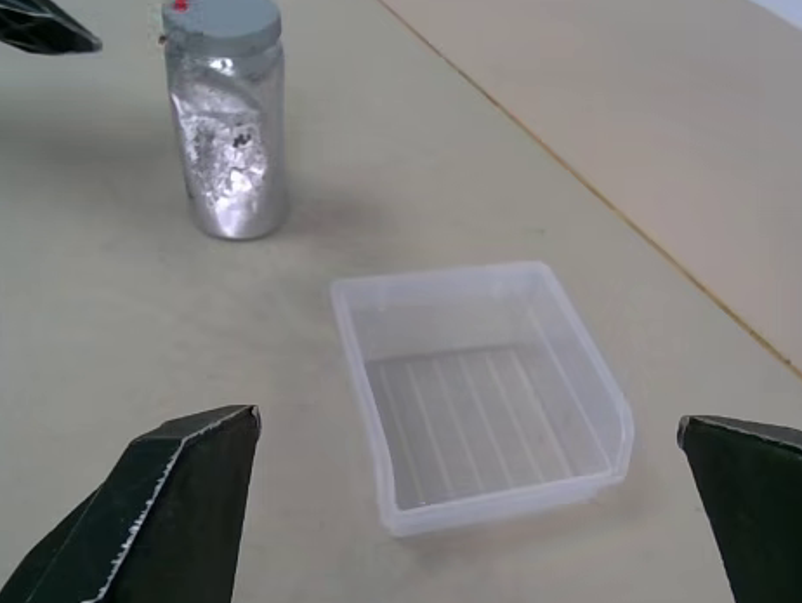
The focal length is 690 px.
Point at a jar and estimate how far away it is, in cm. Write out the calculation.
Location: (223, 51)
Edge pixels: (175, 114), (282, 108)
Apparent size = sqrt((282 - 175)^2 + (114 - 108)^2) = 107 px
True size: about 4.9 cm
Distance from the camera = focal length * true size / apparent size = 690 * 4.9 / 107 = 31.6 cm
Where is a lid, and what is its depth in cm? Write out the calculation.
Location: (230, 18)
Edge pixels: (164, 19), (280, 19)
Apparent size = 280 - 164 = 116 px
True size: about 4.8 cm
Distance from the camera = focal length * true size / apparent size = 690 * 4.8 / 116 = 28.6 cm
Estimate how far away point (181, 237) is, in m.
0.355
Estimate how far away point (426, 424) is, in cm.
29.5
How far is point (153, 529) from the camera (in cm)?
6.5
